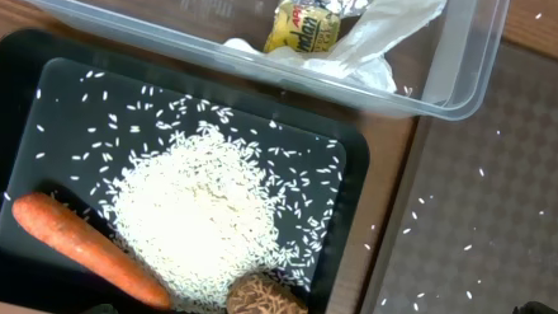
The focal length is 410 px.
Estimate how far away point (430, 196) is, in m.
0.352
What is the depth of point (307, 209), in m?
0.342
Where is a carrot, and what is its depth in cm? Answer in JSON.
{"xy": [52, 224], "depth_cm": 29.8}
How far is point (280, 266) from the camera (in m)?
0.340
